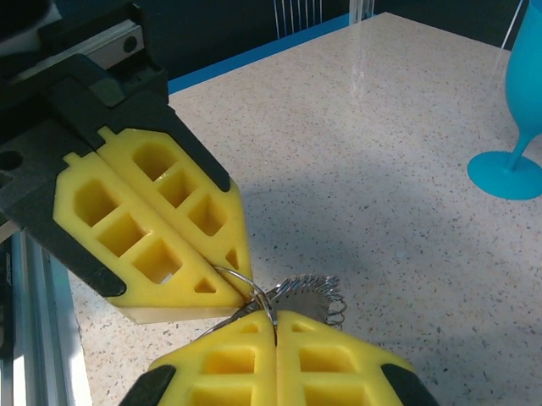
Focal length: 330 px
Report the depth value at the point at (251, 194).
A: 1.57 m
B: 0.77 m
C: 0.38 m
C
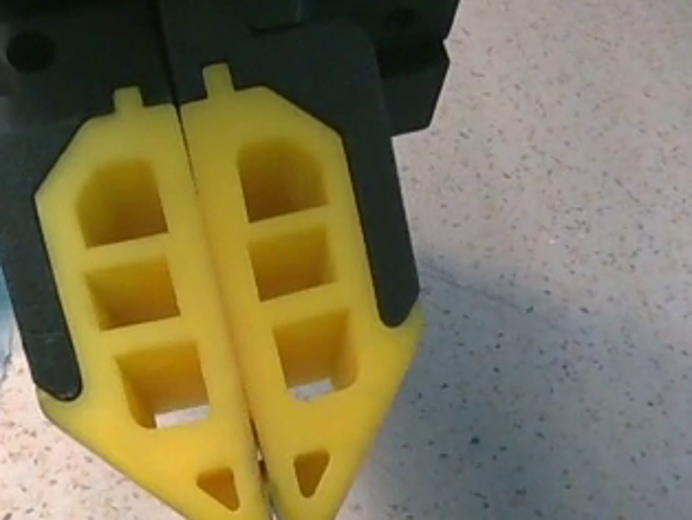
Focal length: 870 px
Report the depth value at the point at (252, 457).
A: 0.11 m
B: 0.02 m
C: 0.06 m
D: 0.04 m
A
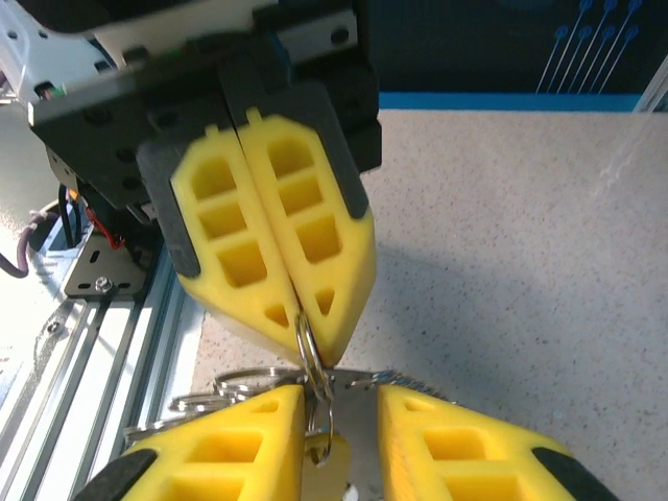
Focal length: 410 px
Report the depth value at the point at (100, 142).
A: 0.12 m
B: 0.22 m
A
